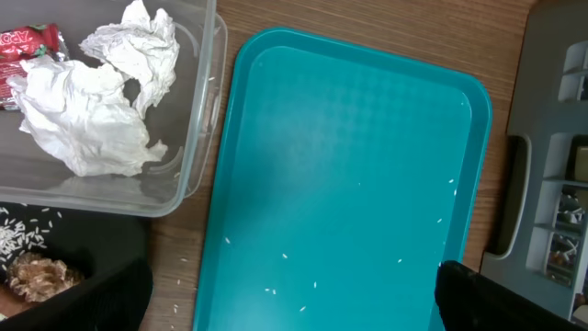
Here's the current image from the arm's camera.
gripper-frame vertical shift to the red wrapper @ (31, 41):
Up: 0.057 m.
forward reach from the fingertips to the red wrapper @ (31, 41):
0.194 m.
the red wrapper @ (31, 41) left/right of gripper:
Left.
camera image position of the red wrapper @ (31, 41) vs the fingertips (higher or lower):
Higher.
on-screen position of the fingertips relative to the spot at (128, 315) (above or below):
Above.
